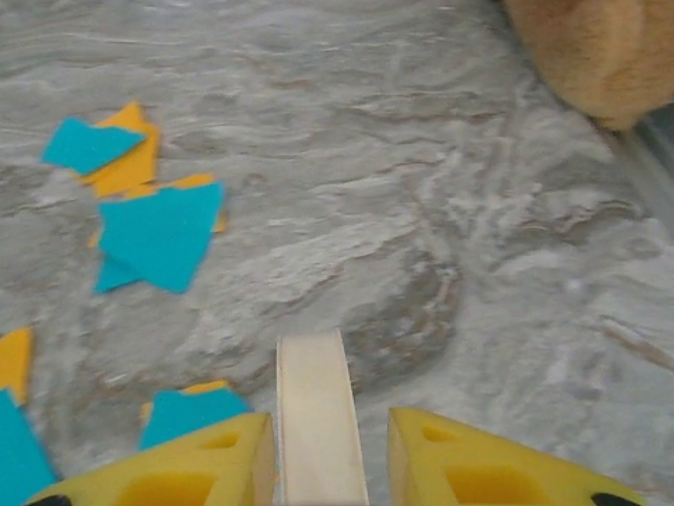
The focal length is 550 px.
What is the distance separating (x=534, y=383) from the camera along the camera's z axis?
0.934ft

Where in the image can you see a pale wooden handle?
[319,411]

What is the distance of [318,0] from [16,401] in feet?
1.20

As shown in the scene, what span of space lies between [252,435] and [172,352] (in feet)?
0.75

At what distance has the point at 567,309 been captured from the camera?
0.30m

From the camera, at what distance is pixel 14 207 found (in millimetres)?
344

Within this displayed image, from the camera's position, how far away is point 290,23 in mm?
431

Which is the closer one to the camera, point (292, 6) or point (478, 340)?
point (478, 340)

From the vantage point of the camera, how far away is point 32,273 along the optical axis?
1.052 feet

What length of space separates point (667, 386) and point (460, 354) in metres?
0.10

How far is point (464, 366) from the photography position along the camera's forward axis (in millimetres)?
290

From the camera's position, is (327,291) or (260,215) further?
(260,215)

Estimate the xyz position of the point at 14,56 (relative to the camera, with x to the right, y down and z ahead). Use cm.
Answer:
(-25.5, -15.6, 41.6)

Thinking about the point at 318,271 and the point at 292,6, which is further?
the point at 292,6

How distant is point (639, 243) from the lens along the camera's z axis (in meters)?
0.33

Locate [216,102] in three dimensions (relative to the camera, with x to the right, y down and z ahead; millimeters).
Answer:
(-87, -109, 388)

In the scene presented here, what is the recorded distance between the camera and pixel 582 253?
32.2 centimetres

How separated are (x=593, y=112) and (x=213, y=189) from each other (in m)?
0.26
